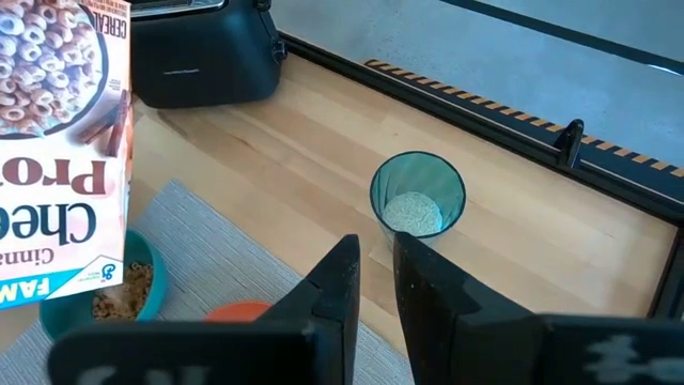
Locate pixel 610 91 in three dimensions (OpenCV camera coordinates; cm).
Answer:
(115.0, -43.2, 146.1)

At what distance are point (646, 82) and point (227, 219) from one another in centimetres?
181.3

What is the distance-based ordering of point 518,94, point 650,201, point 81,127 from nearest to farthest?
point 81,127, point 650,201, point 518,94

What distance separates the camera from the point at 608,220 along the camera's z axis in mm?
449

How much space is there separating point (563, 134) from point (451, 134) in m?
0.154

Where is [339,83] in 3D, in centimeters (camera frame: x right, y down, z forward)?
(-0.4, -18.6, 59.3)

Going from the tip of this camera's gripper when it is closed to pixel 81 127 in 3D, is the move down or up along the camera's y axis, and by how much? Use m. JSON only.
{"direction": "up", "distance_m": 0.083}

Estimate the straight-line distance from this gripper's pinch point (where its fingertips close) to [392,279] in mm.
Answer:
365

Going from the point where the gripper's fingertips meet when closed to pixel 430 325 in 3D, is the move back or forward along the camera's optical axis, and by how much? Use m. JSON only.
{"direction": "back", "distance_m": 0.039}

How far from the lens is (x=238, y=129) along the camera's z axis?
22.97 inches

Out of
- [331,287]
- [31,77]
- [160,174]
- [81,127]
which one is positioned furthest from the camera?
[160,174]

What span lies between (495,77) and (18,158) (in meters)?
1.665

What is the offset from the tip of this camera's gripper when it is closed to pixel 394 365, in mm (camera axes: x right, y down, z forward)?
(54, 190, 307)

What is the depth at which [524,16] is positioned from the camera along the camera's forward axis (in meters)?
1.682

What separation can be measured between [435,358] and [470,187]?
455mm

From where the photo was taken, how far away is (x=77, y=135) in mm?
340

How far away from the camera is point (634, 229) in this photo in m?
0.441

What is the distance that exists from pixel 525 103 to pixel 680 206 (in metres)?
1.191

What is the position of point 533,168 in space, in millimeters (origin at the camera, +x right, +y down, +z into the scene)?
(274, -34, 489)

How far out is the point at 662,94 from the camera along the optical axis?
56.21 inches

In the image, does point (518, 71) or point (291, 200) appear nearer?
point (291, 200)

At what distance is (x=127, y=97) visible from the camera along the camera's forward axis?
0.366 metres

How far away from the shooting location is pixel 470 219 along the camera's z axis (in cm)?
47.3

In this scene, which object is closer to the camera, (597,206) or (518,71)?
(597,206)

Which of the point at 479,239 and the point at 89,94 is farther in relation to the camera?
the point at 479,239

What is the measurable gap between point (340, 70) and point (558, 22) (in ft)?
5.229

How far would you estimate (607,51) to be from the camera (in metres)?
1.539
